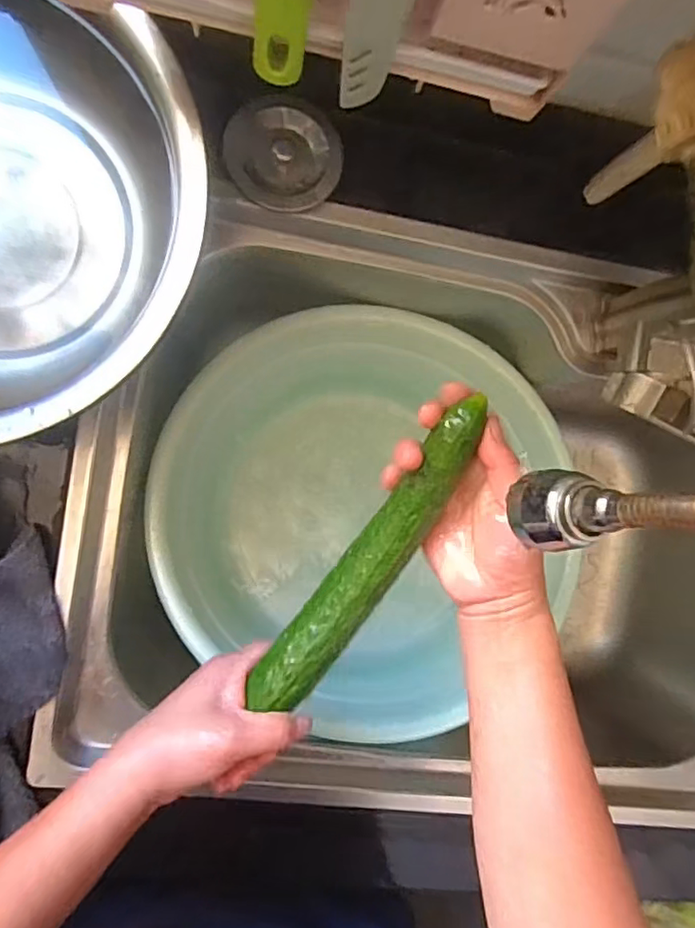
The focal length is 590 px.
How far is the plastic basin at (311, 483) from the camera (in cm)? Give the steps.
Edge pixels: (357, 305), (357, 743)
True span ≈ 41.3 cm
Span in pixels = 743 − 305 = 438 px
Distance = focal length × true span / span in pixels = 590 × 41.3 / 438 = 55.6 cm
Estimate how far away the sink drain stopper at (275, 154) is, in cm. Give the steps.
Edge pixels: (222, 153), (343, 153)
True span ≈ 8.5 cm
Span in pixels = 343 − 222 = 121 px
Distance = focal length × true span / span in pixels = 590 × 8.5 / 121 = 41.4 cm
